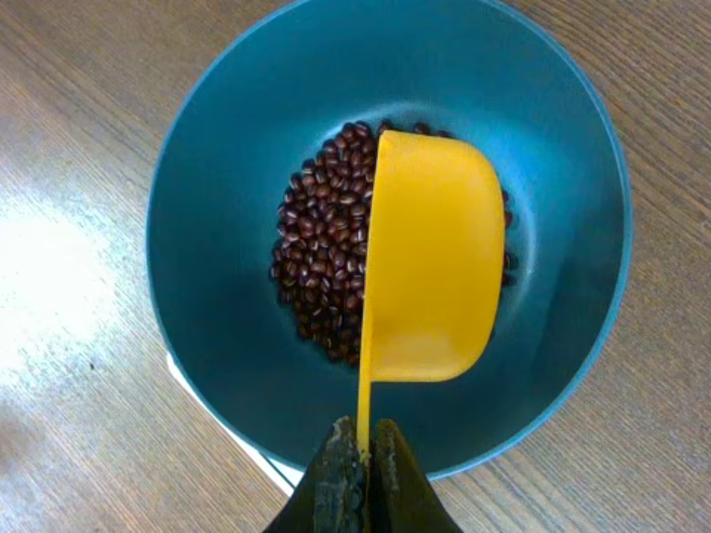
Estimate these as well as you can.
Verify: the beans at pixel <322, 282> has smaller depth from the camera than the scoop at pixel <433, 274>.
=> No
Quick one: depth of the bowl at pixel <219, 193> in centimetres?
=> 20.8
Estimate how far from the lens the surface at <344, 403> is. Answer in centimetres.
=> 20.3
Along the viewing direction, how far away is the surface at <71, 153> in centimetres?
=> 33.1
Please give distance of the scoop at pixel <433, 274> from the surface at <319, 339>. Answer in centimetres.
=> 13.0
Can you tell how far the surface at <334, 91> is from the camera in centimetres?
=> 21.0
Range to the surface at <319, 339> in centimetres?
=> 22.3
